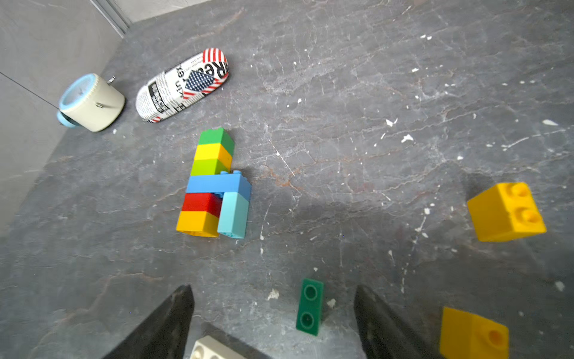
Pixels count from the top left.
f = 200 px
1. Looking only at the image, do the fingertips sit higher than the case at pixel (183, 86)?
No.
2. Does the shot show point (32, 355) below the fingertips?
Yes.
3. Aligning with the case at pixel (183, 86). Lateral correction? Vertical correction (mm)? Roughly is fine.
Left: 139 millimetres, up: 71 millimetres.
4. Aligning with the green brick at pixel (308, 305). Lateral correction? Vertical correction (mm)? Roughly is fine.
Right: 23 millimetres, down: 53 millimetres.
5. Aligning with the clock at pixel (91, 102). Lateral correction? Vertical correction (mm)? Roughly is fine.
Left: 301 millimetres, up: 48 millimetres.
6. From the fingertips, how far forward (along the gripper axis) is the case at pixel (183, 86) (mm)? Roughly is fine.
257 millimetres.
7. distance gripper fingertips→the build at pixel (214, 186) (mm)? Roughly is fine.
140 millimetres.
